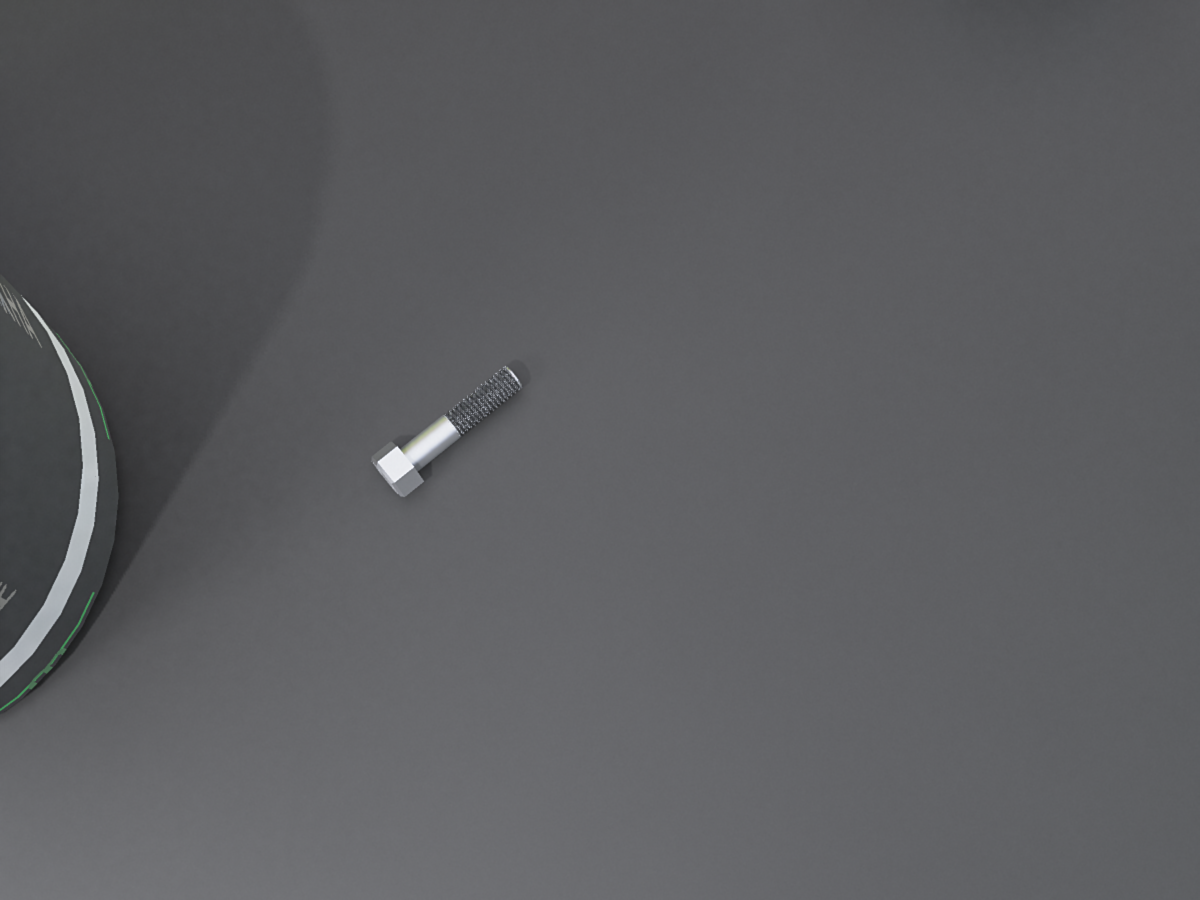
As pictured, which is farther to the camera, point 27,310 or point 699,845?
point 699,845

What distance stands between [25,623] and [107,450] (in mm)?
39

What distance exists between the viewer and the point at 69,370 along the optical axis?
35.9 cm

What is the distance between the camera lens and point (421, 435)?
379 mm

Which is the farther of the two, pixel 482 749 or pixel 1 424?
pixel 482 749

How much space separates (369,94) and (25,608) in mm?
114

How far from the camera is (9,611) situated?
33.4 cm

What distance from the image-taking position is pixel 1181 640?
37.8 centimetres

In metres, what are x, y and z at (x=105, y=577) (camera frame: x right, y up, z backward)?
(-0.084, -0.022, -0.380)

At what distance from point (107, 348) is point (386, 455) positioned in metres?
0.054

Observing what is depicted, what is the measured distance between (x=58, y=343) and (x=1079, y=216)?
0.575 ft

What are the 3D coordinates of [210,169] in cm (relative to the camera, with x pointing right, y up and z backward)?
(-6.8, 4.9, -39.5)

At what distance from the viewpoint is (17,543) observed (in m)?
0.323

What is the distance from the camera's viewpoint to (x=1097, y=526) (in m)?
0.382

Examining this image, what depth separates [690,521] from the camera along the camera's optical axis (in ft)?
1.254

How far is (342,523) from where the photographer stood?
1.254ft

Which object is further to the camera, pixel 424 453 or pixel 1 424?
pixel 424 453
